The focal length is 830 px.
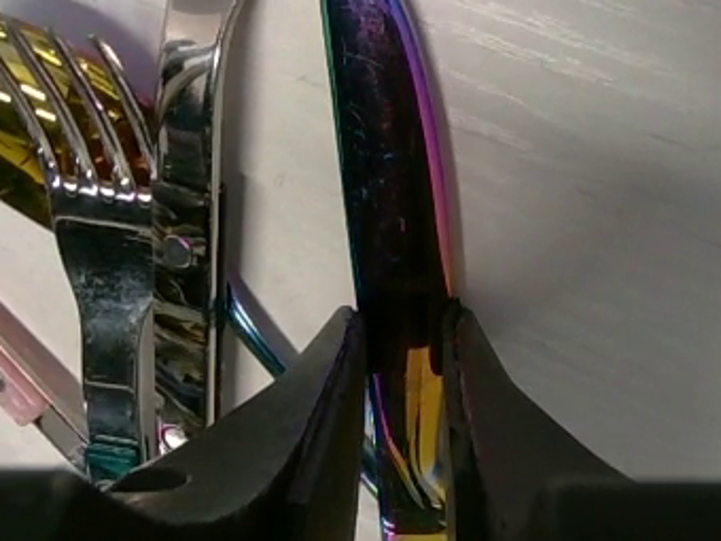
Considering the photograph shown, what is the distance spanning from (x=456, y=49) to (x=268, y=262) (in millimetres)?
58

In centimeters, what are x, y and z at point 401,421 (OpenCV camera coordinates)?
(0.8, 2.8, 15.6)

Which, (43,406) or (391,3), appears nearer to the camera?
(391,3)

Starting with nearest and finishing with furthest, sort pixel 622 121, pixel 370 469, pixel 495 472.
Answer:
pixel 495 472 < pixel 622 121 < pixel 370 469

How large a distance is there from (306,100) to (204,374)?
60mm

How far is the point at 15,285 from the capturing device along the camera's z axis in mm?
197

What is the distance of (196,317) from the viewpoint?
0.527 feet

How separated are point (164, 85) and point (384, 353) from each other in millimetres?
60

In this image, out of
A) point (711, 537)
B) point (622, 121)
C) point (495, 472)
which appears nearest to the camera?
point (711, 537)

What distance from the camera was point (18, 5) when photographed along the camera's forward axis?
0.16m

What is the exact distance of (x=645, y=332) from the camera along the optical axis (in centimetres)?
13.3

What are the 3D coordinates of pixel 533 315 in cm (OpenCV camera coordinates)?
(3.0, 0.8, 14.1)

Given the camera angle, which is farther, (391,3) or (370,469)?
(370,469)

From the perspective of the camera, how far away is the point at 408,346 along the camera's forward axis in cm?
14.9

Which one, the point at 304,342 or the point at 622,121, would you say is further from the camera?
the point at 304,342

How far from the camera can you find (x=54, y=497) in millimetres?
36

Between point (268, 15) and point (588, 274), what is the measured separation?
6.7 cm

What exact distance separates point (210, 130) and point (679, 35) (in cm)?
7.8

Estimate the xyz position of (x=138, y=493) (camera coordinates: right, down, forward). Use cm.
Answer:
(-1.8, 1.8, 7.2)

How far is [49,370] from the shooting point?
201mm

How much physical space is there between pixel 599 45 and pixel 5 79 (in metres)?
0.09

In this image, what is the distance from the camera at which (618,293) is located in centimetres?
13.2

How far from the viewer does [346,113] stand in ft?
0.44
